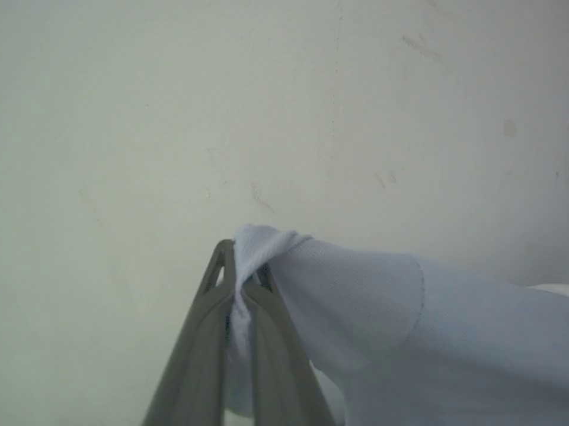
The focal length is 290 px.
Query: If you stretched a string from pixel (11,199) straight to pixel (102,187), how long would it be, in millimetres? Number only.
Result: 74
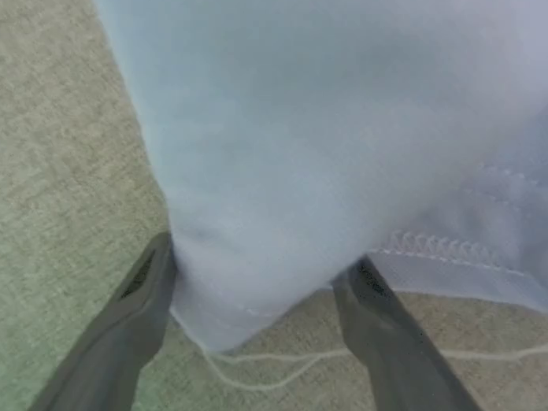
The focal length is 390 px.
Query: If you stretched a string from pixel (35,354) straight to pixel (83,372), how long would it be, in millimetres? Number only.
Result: 34
